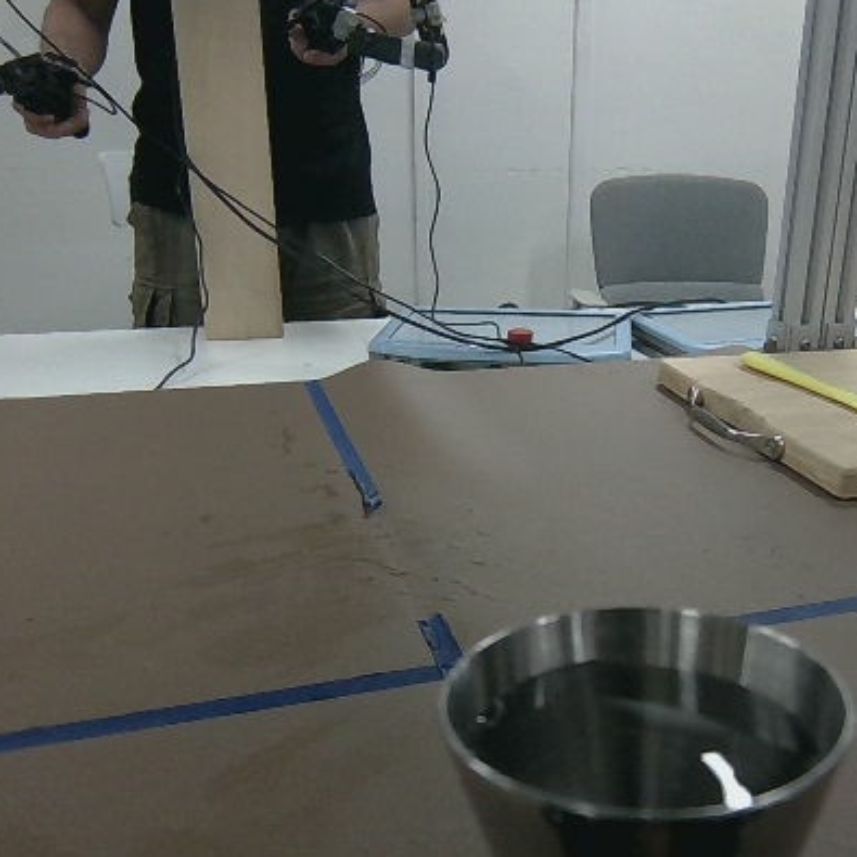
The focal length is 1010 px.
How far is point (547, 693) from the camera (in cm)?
18.7
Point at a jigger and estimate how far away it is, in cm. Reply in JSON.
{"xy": [649, 756], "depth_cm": 18.6}
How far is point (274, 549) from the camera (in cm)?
44.7
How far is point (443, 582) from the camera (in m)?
0.423
